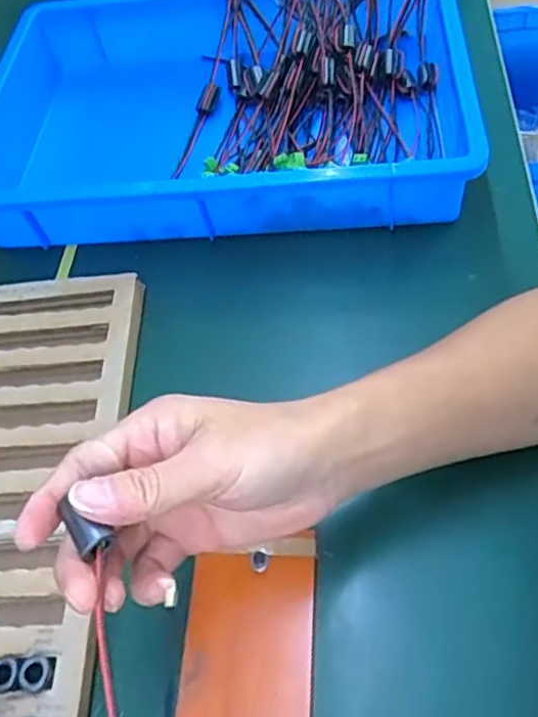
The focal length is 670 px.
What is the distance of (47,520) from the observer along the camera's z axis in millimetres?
307

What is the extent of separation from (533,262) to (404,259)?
97 millimetres

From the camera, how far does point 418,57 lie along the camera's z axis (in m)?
0.60

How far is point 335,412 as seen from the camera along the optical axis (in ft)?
1.15

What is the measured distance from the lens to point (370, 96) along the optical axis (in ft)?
1.88

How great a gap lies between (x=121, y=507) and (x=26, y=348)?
24.2 centimetres

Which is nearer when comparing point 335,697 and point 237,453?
point 237,453

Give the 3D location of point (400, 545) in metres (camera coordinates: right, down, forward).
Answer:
(0.079, 0.110, 0.428)

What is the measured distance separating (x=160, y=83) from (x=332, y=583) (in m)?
0.53

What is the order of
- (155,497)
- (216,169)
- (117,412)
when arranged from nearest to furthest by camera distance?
(155,497), (117,412), (216,169)

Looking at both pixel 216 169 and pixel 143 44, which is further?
pixel 143 44

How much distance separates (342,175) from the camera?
47.2 cm

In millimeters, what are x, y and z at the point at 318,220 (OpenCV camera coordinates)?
(40, -111, 530)

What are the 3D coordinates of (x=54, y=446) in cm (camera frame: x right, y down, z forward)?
(-14.6, 5.8, 47.0)

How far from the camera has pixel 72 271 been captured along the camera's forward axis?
0.58 metres

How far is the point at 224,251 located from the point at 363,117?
0.17m

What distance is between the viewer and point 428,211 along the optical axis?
1.685 ft

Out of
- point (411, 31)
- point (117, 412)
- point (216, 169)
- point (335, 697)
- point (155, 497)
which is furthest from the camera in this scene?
point (411, 31)

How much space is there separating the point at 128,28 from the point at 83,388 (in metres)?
0.39

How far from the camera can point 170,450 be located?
330mm

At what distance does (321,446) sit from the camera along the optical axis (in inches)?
13.34

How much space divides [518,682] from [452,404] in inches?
5.96

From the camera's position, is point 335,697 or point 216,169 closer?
point 335,697
